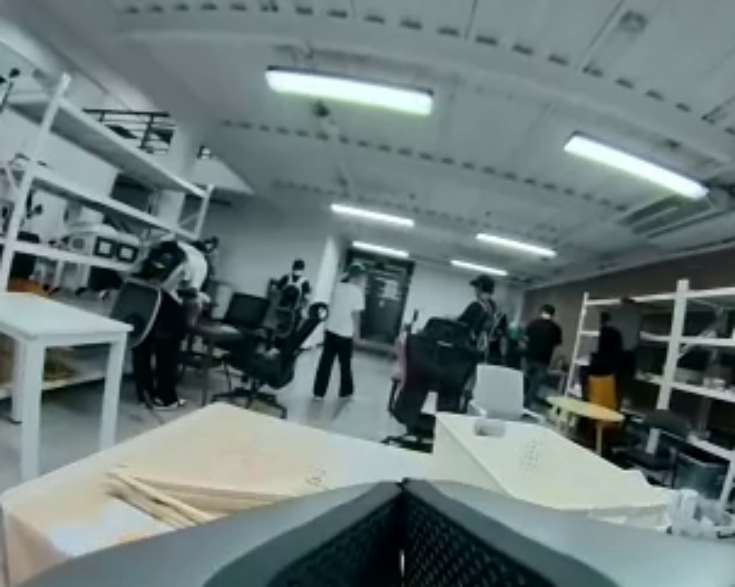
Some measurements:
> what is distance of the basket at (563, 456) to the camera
It's about 2.0 feet away.
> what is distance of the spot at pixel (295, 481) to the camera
It's about 2.0 feet away.
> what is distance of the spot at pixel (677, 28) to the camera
It's about 4.4 feet away.
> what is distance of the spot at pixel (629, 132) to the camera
It's about 7.9 feet away.
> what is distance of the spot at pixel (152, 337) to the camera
It's about 8.3 feet away.
